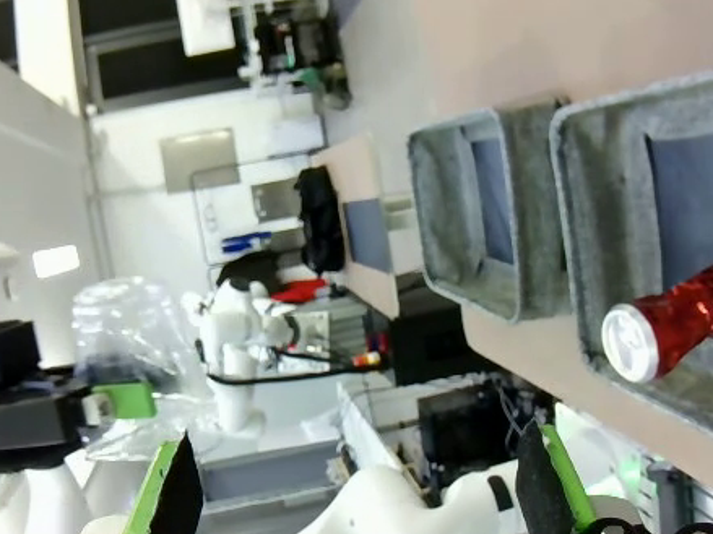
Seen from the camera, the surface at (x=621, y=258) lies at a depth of 48 cm.
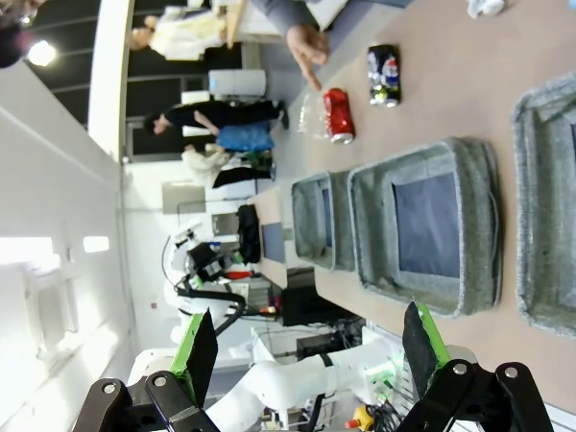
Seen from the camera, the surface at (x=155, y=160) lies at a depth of 569 cm.
